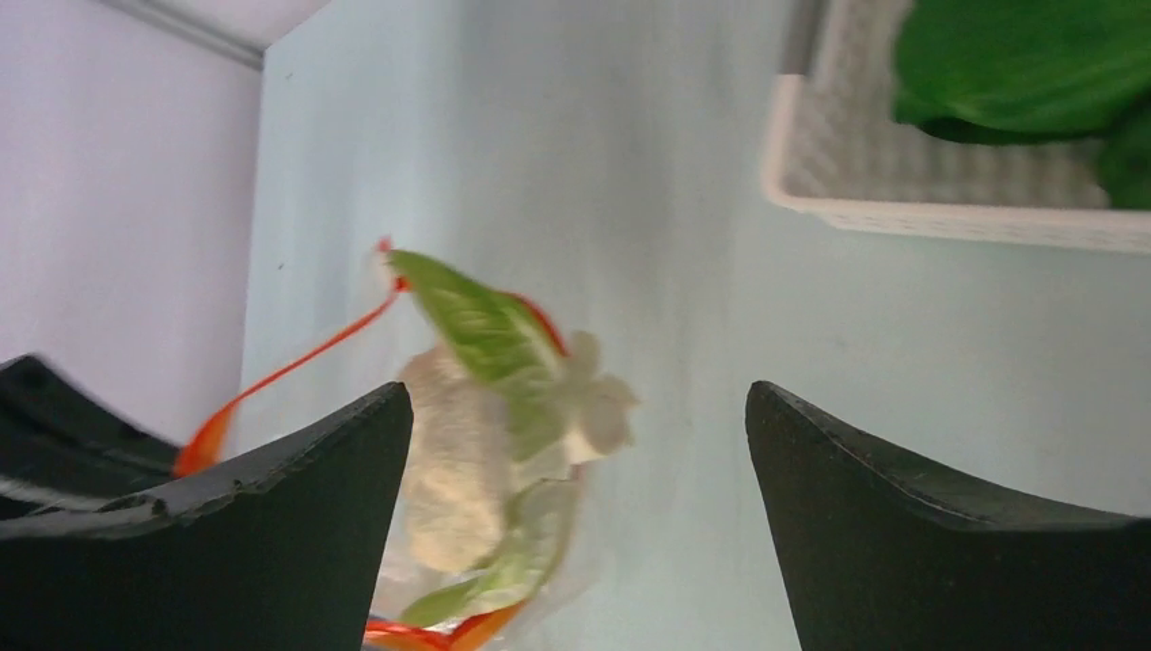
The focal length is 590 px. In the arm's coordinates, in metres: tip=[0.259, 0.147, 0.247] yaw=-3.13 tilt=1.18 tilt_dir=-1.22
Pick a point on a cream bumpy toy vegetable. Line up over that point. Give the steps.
Cream bumpy toy vegetable: at (517, 406)
Where the gripper would land: (835, 414)
Error right in the image ≈ -0.069 m
Error up in the image ≈ 0.000 m
Image right, in the arm's axes = (cos(yaw), sin(yaw)) = (cos(-3.13), sin(-3.13)) = (-1.000, -0.012)
Image up, in the arm's axes = (-sin(yaw), cos(yaw)) = (0.012, -1.000)
Move = error right × image right + error up × image up = -0.069 × (-1.000, -0.012) + 0.000 × (0.012, -1.000) = (0.069, 0.001) m
Target = tip + move = (0.259, 0.147) + (0.069, 0.001) = (0.328, 0.148) m
Distance to move = √(0.069² + 0.001²) = 0.069 m
Lined up already (within 0.02 m)? 0.069 ≥ 0.02, so no
